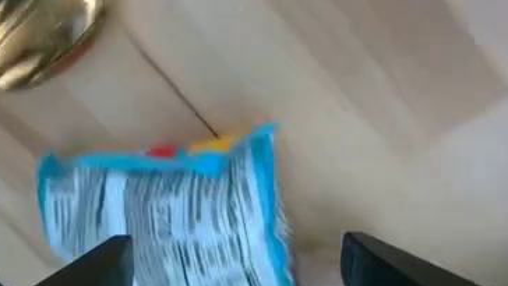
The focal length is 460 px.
Question: the packet at <180, 261> less than 9 centimeters from the end effector fingertips
(yes/no)
Answer: Yes.

